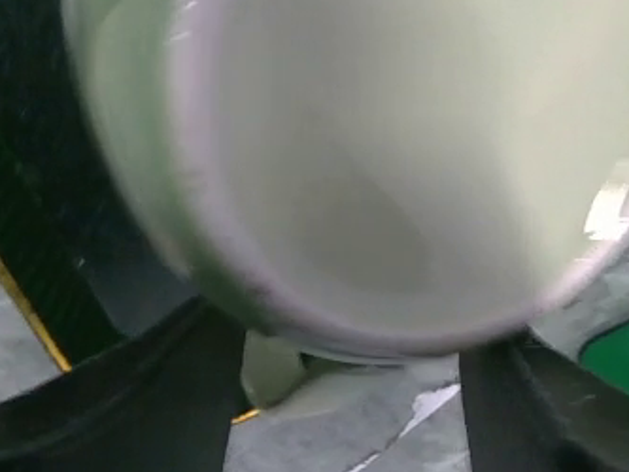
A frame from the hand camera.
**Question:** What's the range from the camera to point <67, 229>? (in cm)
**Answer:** 16.8 centimeters from the camera.

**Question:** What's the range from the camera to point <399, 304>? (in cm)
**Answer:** 10.9 centimeters from the camera.

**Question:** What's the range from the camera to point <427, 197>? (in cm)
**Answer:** 10.6 centimeters from the camera.

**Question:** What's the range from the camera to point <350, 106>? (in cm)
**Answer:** 9.9 centimeters from the camera.

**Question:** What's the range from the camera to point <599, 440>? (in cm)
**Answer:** 7.1 centimeters from the camera.

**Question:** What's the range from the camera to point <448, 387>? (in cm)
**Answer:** 23.2 centimeters from the camera.

